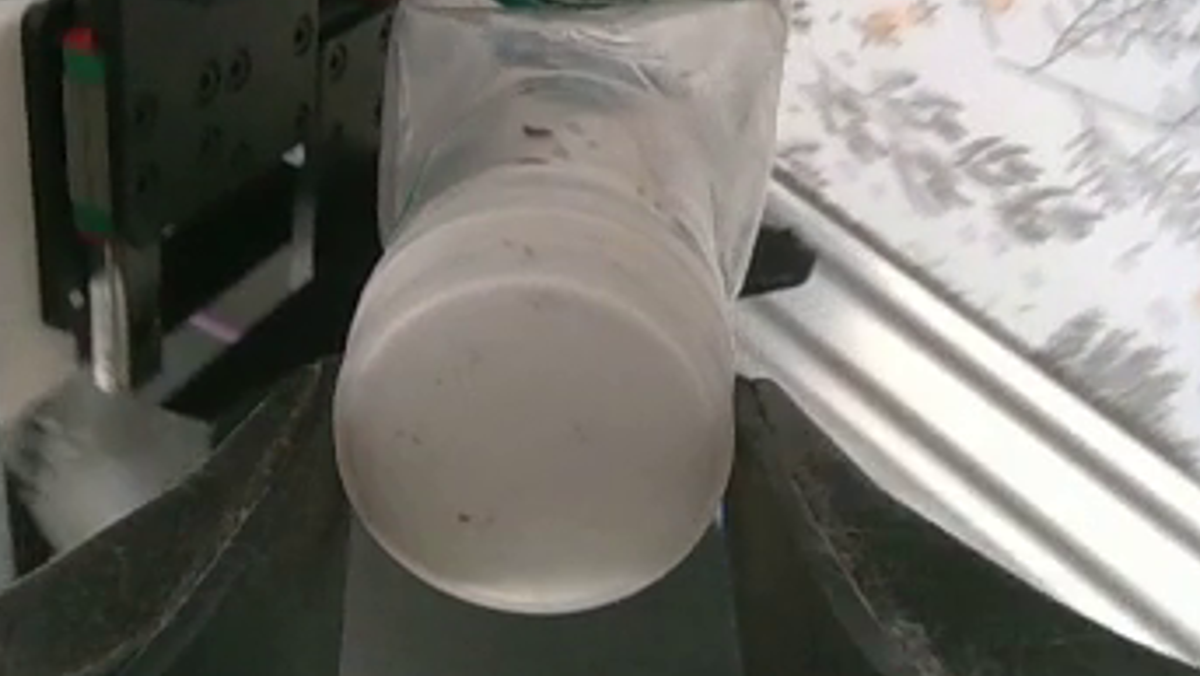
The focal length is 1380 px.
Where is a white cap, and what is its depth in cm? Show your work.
Position in the image: (533, 390)
Edge pixels: (533, 183), (533, 611)
Span in the image = 611 − 183 = 428 px
Actual span ≈ 4.3 cm
Depth = focal length × actual span / span in the image = 1380 × 4.3 / 428 = 13.9 cm
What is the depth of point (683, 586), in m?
0.545
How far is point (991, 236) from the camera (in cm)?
42.5
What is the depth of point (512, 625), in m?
0.631
